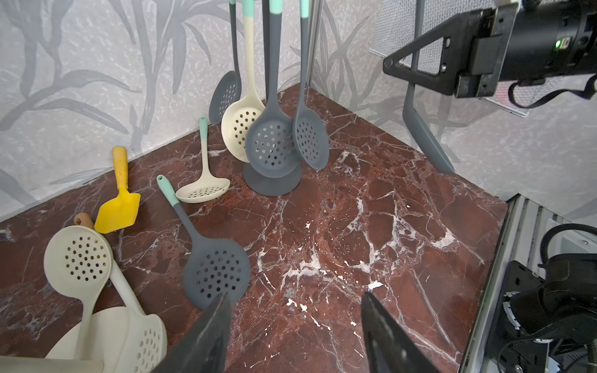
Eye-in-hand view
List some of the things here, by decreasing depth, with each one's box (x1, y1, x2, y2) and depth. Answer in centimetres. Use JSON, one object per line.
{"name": "yellow spatula", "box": [95, 146, 141, 234], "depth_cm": 39.4}
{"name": "gray slotted turner", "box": [293, 0, 330, 170], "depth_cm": 37.4}
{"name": "gray slotted turner", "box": [246, 0, 300, 178], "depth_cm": 35.8}
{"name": "gray slotted turner", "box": [157, 175, 251, 310], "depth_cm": 33.2}

